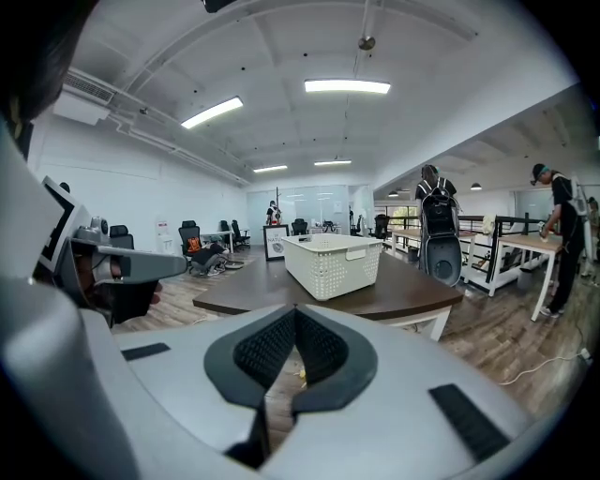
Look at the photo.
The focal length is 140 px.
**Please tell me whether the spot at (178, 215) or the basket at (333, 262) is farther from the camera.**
the spot at (178, 215)

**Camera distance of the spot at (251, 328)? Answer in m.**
around 0.067 m

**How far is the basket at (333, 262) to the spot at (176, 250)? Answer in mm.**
around 4005 mm

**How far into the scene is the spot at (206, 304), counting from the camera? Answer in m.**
around 0.352 m

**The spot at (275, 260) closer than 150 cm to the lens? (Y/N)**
Y

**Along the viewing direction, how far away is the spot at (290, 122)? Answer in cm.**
around 327.6 cm

